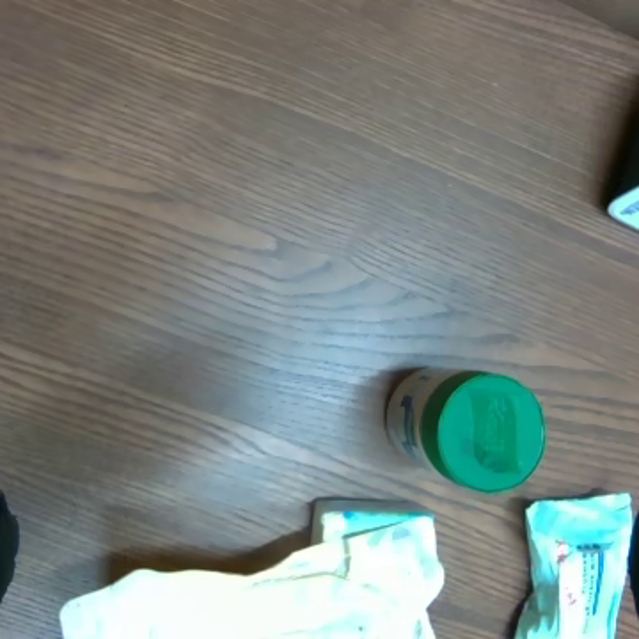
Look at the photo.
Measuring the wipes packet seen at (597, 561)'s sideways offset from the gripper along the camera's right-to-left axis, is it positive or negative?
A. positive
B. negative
B

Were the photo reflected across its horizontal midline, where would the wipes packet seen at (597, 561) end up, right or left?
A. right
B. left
A

